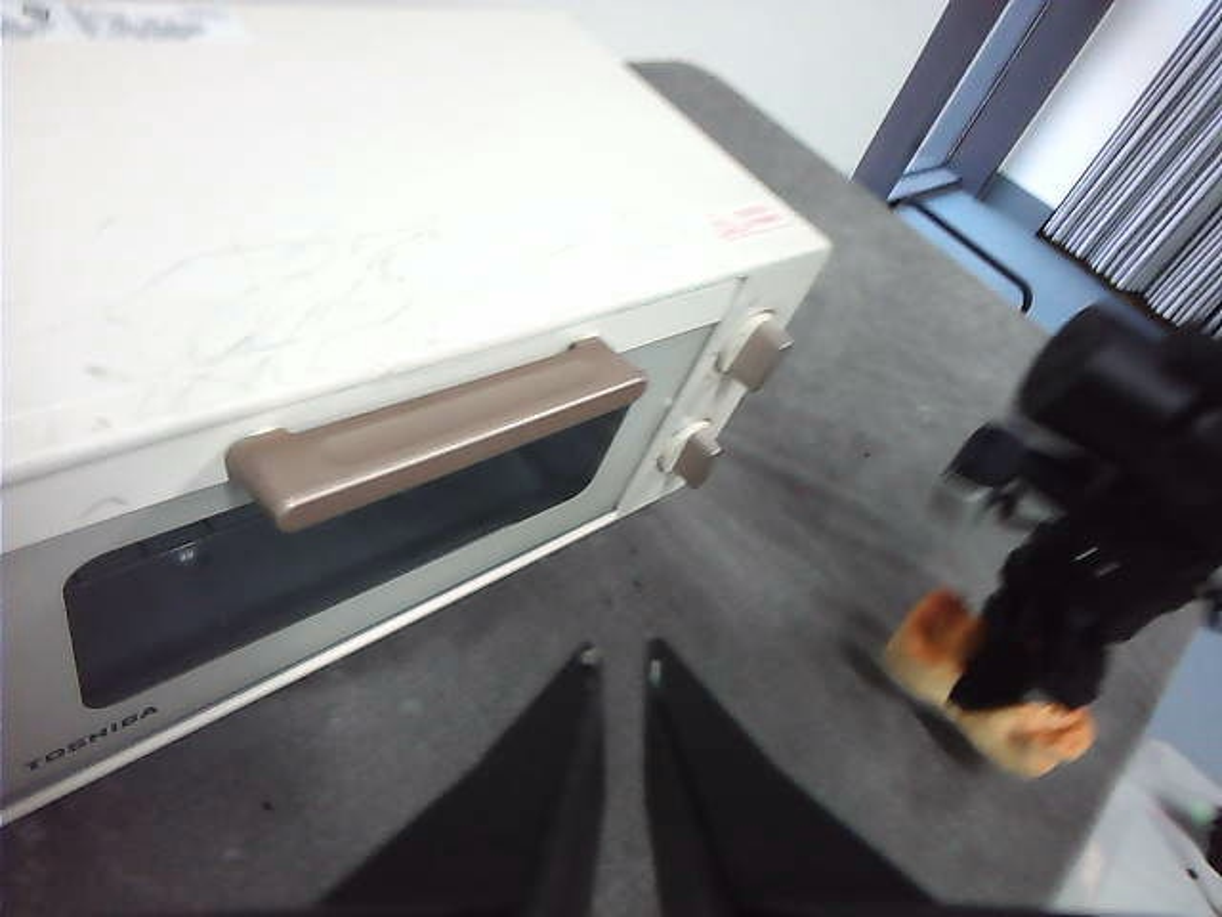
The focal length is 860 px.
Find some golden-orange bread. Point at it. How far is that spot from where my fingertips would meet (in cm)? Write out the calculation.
Where the fingertips would meet: pixel (632, 667), depth ≈ 12.3 cm
Golden-orange bread: pixel (927, 654), depth ≈ 46.4 cm
Ahead = object depth − fingertip depth = 46.4 − 12.3 = 34.1 cm
Right of the fingertips ≈ 16.0 cm
Down from the fingertips ≈ 7.4 cm
Distance = √(ahead² + right² + down²) = √(34.1² + 16.0² + 7.4²) = 38.4 cm
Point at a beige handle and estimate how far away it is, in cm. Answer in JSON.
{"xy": [312, 476], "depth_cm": 22.4}
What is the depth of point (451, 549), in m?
0.38
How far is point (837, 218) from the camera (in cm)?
92.3
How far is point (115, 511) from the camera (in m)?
0.22
